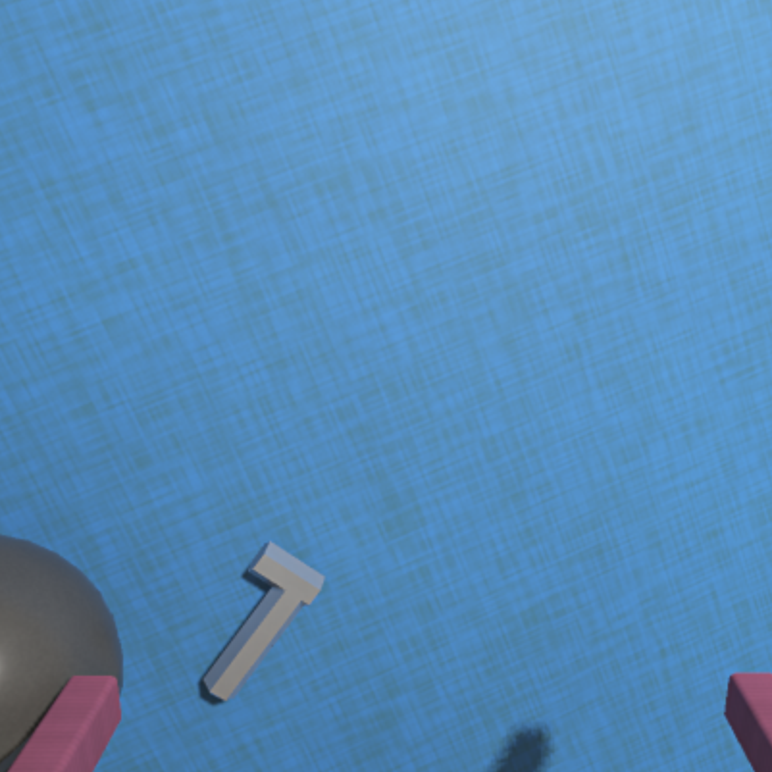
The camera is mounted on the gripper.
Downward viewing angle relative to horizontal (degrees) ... 80
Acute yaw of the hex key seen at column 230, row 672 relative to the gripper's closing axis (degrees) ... 53
